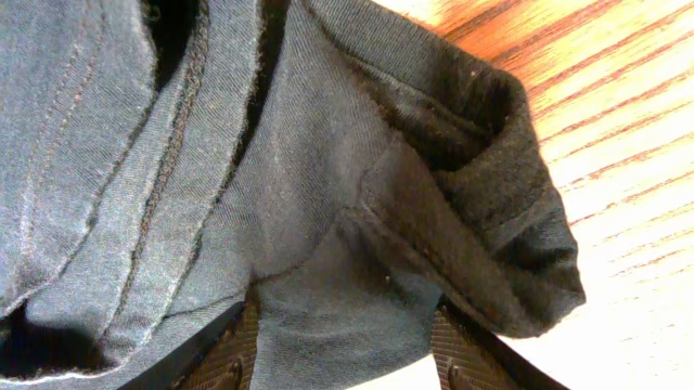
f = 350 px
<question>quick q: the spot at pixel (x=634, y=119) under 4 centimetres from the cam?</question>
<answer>nope</answer>
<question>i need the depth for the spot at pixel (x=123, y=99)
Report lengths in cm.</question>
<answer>Somewhere near 7.7 centimetres.</answer>
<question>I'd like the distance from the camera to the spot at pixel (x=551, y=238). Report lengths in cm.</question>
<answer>7.8 centimetres.</answer>
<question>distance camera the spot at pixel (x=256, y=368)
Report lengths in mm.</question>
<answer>113 millimetres, roughly.</answer>
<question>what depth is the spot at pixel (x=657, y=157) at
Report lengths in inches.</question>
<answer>Its depth is about 2.8 inches.</answer>
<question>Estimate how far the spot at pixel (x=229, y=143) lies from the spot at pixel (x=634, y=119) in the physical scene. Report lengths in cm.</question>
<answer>Roughly 8.4 centimetres.</answer>
